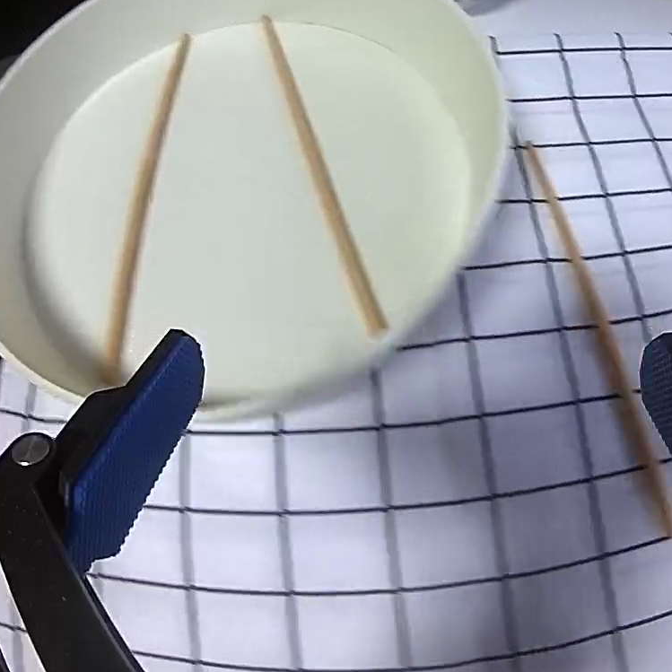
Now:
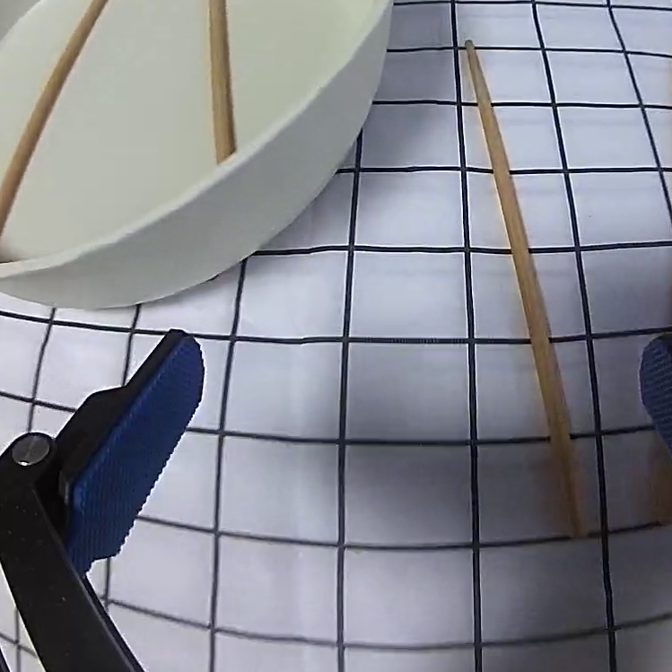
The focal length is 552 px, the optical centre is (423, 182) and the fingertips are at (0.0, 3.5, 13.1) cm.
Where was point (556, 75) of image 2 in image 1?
[603, 167]
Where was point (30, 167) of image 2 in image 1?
[138, 279]
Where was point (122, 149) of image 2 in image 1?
[241, 262]
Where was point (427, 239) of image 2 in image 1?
[529, 324]
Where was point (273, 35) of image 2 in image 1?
[362, 145]
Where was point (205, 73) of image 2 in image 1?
[305, 181]
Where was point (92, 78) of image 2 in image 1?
[183, 182]
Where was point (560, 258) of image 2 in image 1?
[631, 326]
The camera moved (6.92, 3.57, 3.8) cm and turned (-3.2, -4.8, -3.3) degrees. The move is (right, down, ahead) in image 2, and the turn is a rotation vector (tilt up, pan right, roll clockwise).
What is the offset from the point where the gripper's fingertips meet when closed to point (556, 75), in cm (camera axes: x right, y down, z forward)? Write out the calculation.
Same point in image 1: (603, 167)
Lens distortion: small
Corrected for the turn = (603, 167) rotated by (3.2, 4.8, 3.3) degrees = (658, 147)
Disparity in x = 658 − 556 = 102 px
Pixels from centre = 658 − 423 = 235 px
Depth = (focal length × move right − pixels from centre × move ahead) / disparity = (552 × 6.92 − 235 × 3.8) / 102 = (3819.84 − 893) / 102 = 2926.84 / 102 = 28.7 cm
Right of the camera ≈ 7.2 cm
Down from the camera ≈ -5.7 cm
From the fingertips = (right, down, depth) − fingertips = (7.2, -5.7, 28.7) − (0.0, 3.5, 13.1) = (7.2, -9.2, 15.6) cm
If I closed now, would that point be between the fingertips? no
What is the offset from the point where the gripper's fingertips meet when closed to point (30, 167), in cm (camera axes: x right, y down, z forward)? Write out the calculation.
Same point in image 1: (138, 279)
Lens distortion: too large to triangulate
Depth by eye ≈ 22.2 cm
Right of the camera ≈ -19.5 cm
Down from the camera ≈ -0.8 cm
From the fingertips = (right, down, depth) − fingertips = (-19.5, -0.8, 22.2) − (0.0, 3.5, 13.1) = (-19.5, -4.3, 9.1) cm
If I closed now, would that point be between the fingertips? no
